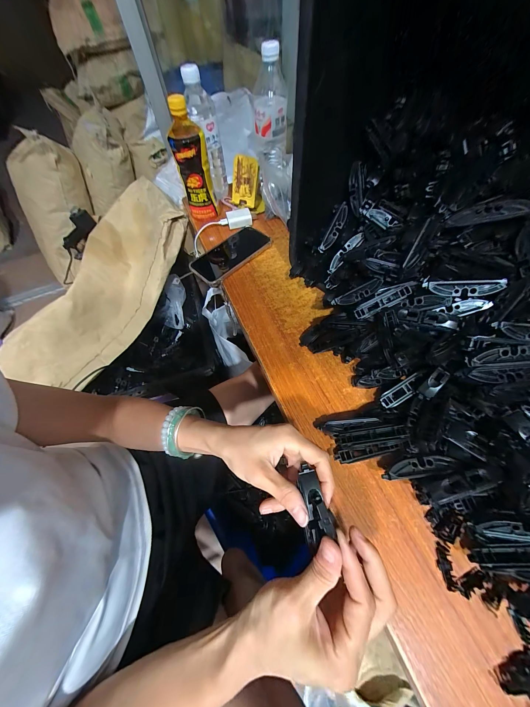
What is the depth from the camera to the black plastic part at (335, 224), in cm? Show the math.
Edge pixels: (346, 203), (321, 253)
Real size parallel to the image plane ≈ 9.1 cm
Apparent size = sqrt((346 - 321)^2 + (253 - 203)^2) = 56 px
Focal length ≈ 230 px
Depth = focal length * real size / apparent size = 230 * 9.1 / 56 = 37.4 cm
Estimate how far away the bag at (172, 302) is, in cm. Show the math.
Edge pixels: (175, 274), (172, 328)
Real size parallel to the image plane ≈ 19.3 cm
Apparent size = sqrt((175 - 172)^2 + (328 - 274)^2) = 54 px
Depth = focal length * real size / apparent size = 230 * 19.3 / 54 = 82.2 cm
